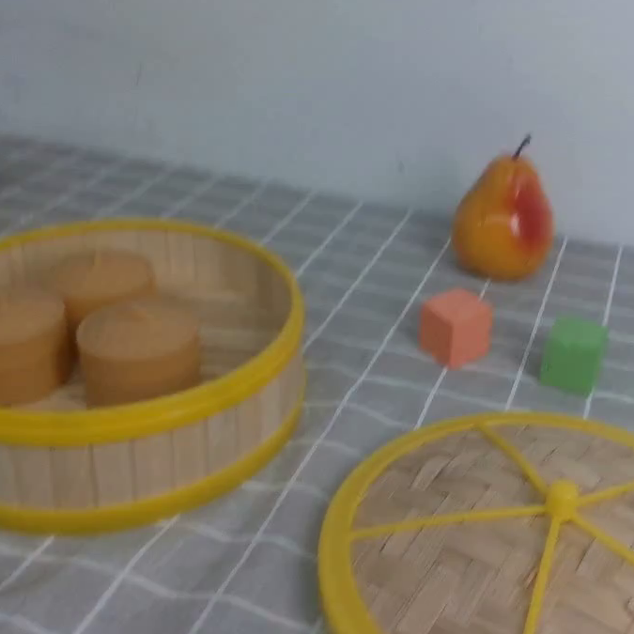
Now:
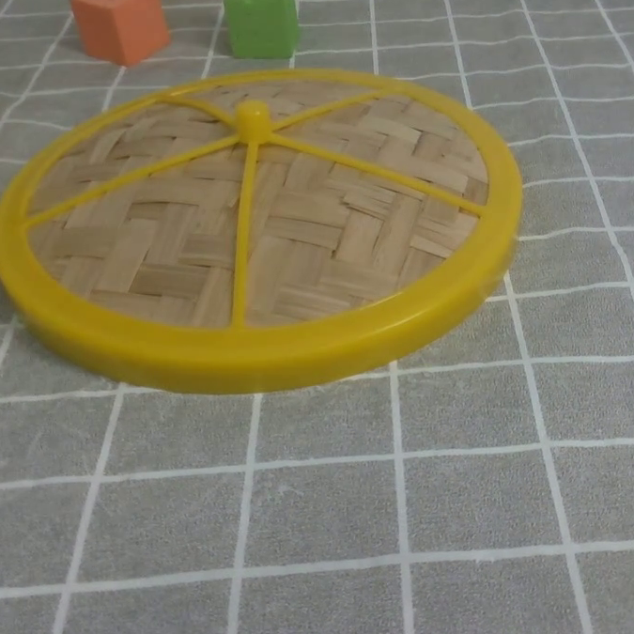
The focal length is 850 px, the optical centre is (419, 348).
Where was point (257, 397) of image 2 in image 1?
out of view
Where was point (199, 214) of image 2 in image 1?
[497, 581]
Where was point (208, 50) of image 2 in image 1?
[518, 369]
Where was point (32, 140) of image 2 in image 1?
[361, 429]
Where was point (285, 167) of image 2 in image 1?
[579, 552]
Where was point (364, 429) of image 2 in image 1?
out of view
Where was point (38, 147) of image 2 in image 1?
[365, 439]
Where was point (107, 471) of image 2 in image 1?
out of view
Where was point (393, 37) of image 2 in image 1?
out of view
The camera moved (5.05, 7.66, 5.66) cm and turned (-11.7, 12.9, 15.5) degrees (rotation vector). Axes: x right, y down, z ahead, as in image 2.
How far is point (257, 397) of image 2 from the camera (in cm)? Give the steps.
Same point in image 1: out of view, so can't triangulate
Estimated depth ~ 30.3 cm
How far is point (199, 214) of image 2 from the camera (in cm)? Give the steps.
Same point in image 1: (497, 581)
Lens distortion: small
Corrected for the turn = (497, 581) rotated by (11.7, -12.9, -15.5) degrees = (342, 400)
Shift in y = 400 - 214 = 186 px
Pixels from centre = 400 - 348 = 52 px
Depth = (focal length * move down - pixels from centre * move ahead) / shift = (850 * 7.66 - 52 * 5.66) / 186 = (6511 - 294.32) / 186 = 6216.68 / 186 = 33.4 cm
